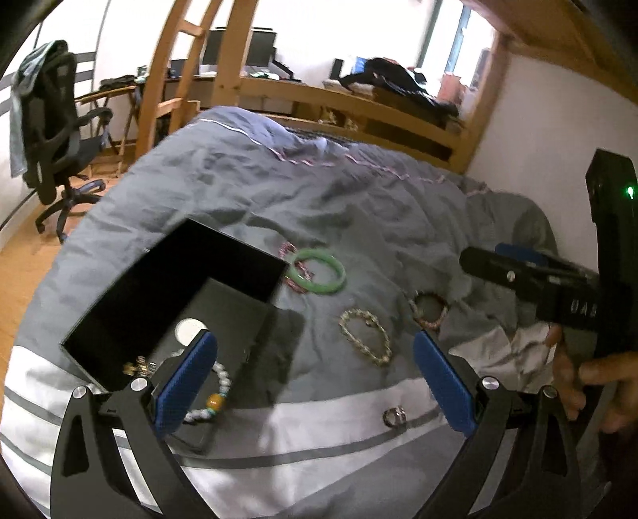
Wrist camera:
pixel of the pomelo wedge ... Not in view
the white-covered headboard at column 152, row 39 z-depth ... Not in view
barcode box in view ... False
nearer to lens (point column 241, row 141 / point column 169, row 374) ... Point column 169, row 374
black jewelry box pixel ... column 168, row 296
